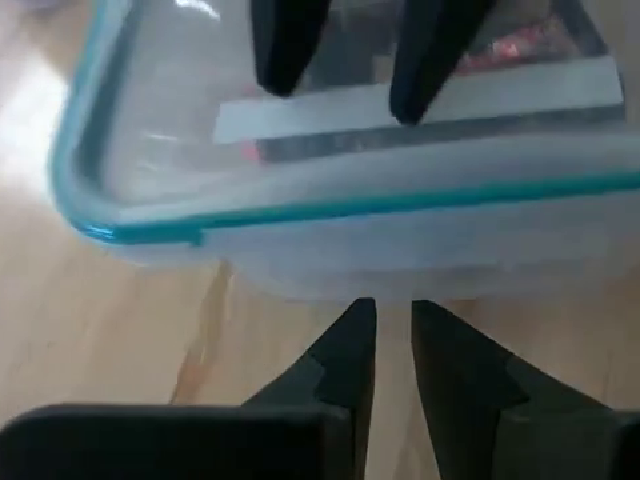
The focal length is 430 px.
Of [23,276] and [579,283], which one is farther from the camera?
[23,276]

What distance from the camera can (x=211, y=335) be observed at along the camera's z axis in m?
0.166

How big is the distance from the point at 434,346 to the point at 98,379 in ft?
0.478

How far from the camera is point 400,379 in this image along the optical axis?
0.140m

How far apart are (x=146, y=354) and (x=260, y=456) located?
0.496ft

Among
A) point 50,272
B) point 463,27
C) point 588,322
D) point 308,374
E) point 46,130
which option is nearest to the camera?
point 308,374

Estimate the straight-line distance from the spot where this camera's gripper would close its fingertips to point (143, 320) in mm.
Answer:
113

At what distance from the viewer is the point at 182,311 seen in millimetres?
173

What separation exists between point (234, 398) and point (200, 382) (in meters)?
0.015

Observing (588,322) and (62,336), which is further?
(62,336)

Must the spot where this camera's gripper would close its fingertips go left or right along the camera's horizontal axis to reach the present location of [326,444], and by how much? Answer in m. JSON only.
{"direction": "left", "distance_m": 0.018}

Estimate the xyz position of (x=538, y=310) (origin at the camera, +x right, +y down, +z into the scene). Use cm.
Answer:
(7.1, 2.3, 13.5)

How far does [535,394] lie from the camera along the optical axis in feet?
0.193

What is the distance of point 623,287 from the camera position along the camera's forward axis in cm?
12.9

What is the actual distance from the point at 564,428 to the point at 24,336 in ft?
0.701

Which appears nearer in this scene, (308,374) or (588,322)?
(308,374)

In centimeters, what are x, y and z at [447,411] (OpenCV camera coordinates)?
(2.3, 3.1, 7.6)

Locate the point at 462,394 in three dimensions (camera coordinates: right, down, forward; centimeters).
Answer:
(2.3, 2.5, 6.9)

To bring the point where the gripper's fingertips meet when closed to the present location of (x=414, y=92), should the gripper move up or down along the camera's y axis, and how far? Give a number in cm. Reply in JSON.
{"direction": "up", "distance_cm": 5.9}

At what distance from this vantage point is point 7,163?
237 millimetres

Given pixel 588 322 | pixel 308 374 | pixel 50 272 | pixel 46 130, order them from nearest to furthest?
pixel 308 374 → pixel 588 322 → pixel 50 272 → pixel 46 130

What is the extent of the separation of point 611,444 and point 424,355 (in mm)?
55

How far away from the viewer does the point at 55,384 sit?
0.585ft

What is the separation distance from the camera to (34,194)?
0.729 feet

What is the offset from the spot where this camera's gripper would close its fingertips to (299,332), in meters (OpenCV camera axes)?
(-0.025, 0.013, 0.048)

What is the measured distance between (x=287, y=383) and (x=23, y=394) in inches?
6.63

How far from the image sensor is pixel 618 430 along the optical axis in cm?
3.4
